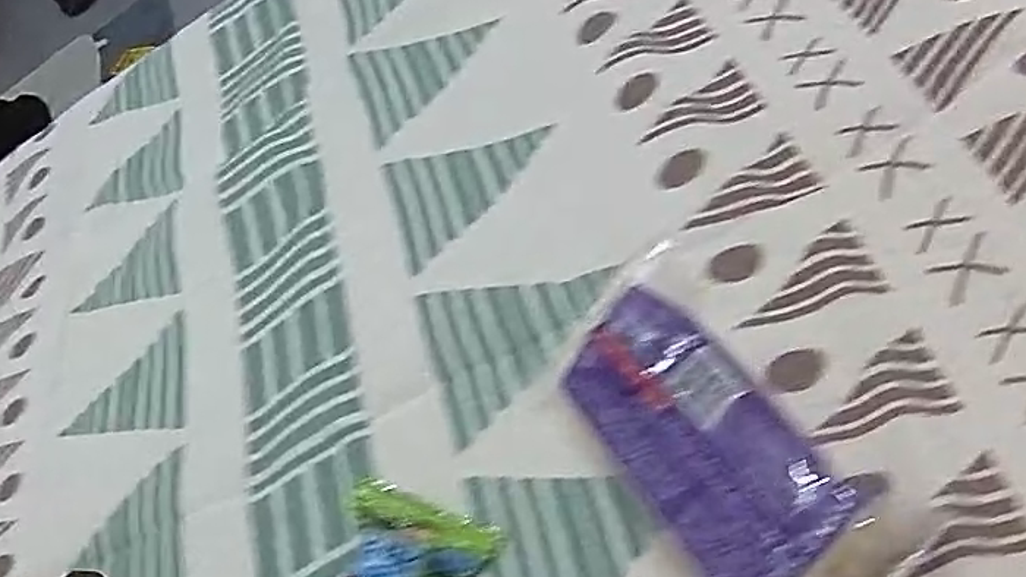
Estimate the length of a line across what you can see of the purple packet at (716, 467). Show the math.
Actual size ~ 4.4 cm
Edges: (660, 528), (777, 403)
Size in pixels = sqrt((777 - 660)**2 + (528 - 403)**2) = 171 px
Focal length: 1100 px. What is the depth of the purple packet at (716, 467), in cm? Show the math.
Distance = focal length * actual size / size in pixels = 1100 * 4.4 / 171 = 28.3 cm
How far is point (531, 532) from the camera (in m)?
0.32
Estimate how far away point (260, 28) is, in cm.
59.5
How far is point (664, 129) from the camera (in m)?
0.38
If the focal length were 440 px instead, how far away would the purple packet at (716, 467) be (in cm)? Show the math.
Distance = focal length * actual size / size in pixels = 440 * 4.4 / 171 = 11.3 cm
